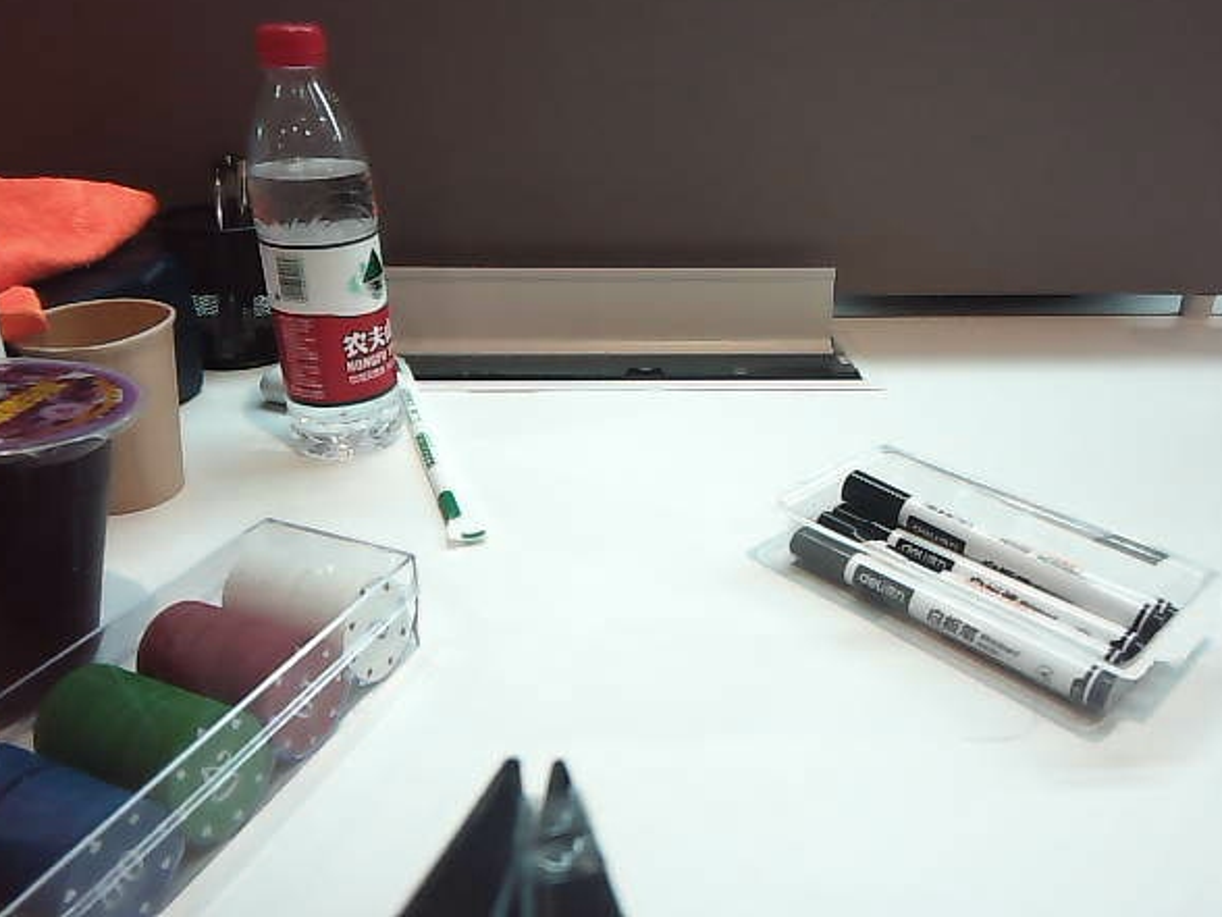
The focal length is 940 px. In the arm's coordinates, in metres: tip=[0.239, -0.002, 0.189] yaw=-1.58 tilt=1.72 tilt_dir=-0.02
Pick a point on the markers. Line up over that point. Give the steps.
Markers: at (979, 579)
Where the gripper would land: below the image
Gap right in the image ≈ 0.154 m
Gap up in the image ≈ 0.274 m
Image right, in the arm's axes = (cos(yaw), sin(yaw)) = (cos(-1.58), sin(-1.58)) = (-0.009, -1.000)
Image up, in the arm's axes = (-sin(yaw), cos(yaw)) = (1.000, -0.009)
Move = gap right × image right + gap up × image up = 0.154 × (-0.009, -1.000) + 0.274 × (1.000, -0.009) = (0.273, -0.156) m
New position = tip + move = (0.239, -0.002) + (0.273, -0.156) = (0.512, -0.158) m
Length of the move = √(0.273² + (-0.156)²) = 0.314 m
Lined up already (within 0.02 m)? 0.314 ≥ 0.02, so no
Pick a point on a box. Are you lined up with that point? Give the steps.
Box: at (1185, 581)
Where the gripper would land: below the image
Gap right in the image ≈ 0.232 m
Gap up in the image ≈ 0.261 m
Image right, in the arm's axes = (cos(yaw), sin(yaw)) = (cos(-1.58), sin(-1.58)) = (-0.009, -1.000)
Image up, in the arm's axes = (-sin(yaw), cos(yaw)) = (1.000, -0.009)
Move = gap right × image right + gap up × image up = 0.232 × (-0.009, -1.000) + 0.261 × (1.000, -0.009) = (0.259, -0.234) m
New position = tip + move = (0.239, -0.002) + (0.259, -0.234) = (0.498, -0.236) m
Length of the move = √(0.259² + (-0.234)²) = 0.349 m
Lined up (within 0.02 m)? 0.349 ≥ 0.02, so no
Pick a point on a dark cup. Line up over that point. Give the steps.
Dark cup: at (23, 522)
Where the gripper would land: below the image
Gap right in the image ≈ -0.192 m
Gap up in the image ≈ 0.205 m
Image right, in the arm's axes = (cos(yaw), sin(yaw)) = (cos(-1.58), sin(-1.58)) = (-0.009, -1.000)
Image up, in the arm's axes = (-sin(yaw), cos(yaw)) = (1.000, -0.009)
Move = gap right × image right + gap up × image up = -0.192 × (-0.009, -1.000) + 0.205 × (1.000, -0.009) = (0.207, 0.190) m
New position = tip + move = (0.239, -0.002) + (0.207, 0.190) = (0.446, 0.188) m
Length of the move = √(0.207² + 0.190²) = 0.281 m
Lined up already (within 0.02 m)? 0.281 ≥ 0.02, so no
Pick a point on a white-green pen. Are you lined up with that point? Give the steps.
White-green pen: at (435, 473)
Where the gripper would land: below the image
Gap right in the image ≈ -0.099 m
Gap up in the image ≈ 0.393 m
Image right, in the arm's axes = (cos(yaw), sin(yaw)) = (cos(-1.58), sin(-1.58)) = (-0.009, -1.000)
Image up, in the arm's axes = (-sin(yaw), cos(yaw)) = (1.000, -0.009)
Move = gap right × image right + gap up × image up = -0.099 × (-0.009, -1.000) + 0.393 × (1.000, -0.009) = (0.394, 0.095) m
New position = tip + move = (0.239, -0.002) + (0.394, 0.095) = (0.633, 0.093) m
Length of the move = √(0.394² + 0.095²) = 0.405 m
Lined up (within 0.02 m)? 0.405 ≥ 0.02, so no
